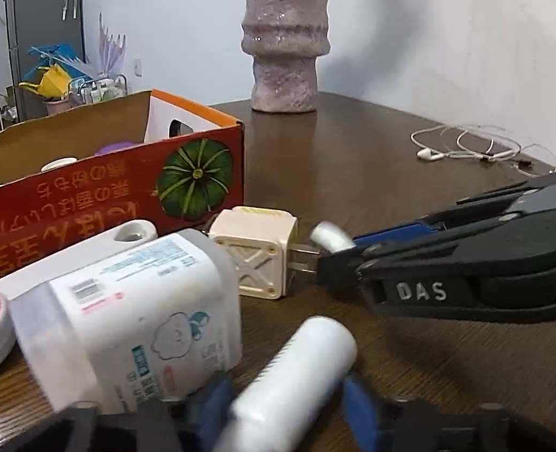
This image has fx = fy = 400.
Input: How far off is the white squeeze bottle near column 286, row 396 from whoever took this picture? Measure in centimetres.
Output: 13.0
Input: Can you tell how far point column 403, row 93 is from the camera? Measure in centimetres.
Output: 68.3
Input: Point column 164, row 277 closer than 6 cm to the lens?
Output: No
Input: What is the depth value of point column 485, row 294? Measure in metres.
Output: 0.109
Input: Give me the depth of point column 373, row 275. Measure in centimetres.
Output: 14.7
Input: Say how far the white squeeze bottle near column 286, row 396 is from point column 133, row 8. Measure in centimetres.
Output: 197.9
